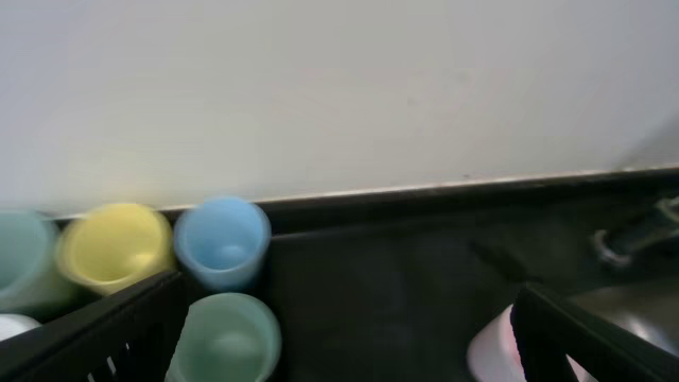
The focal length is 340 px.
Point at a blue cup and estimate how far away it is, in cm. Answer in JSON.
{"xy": [221, 243], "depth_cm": 33.4}
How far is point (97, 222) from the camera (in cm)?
29.9
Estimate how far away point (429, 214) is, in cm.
47.2
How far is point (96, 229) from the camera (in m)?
0.300
